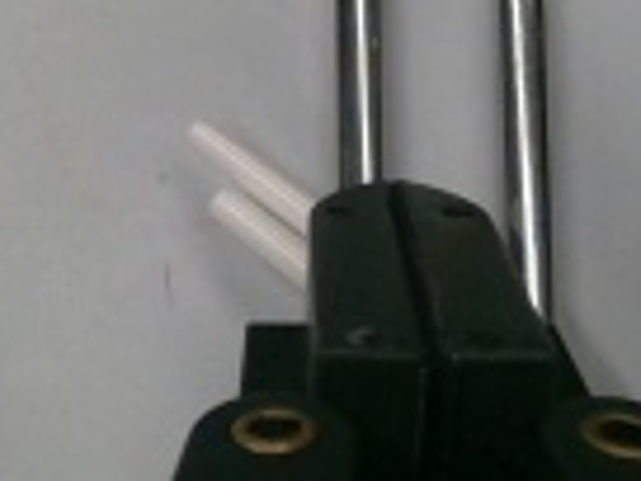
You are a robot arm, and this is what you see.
Please report the distance between the lens and the surface at (549, 219). Give it in cm. -> 12.8
distance camera the surface at (332, 374)
Give it in cm. -> 7.3
What's the distance from my viewpoint to the surface at (252, 110) (cm)? -> 13.7
How far back from the lens is the surface at (63, 412) (cm)? -> 12.0
What's the depth to the surface at (327, 16) (cm)? -> 14.3
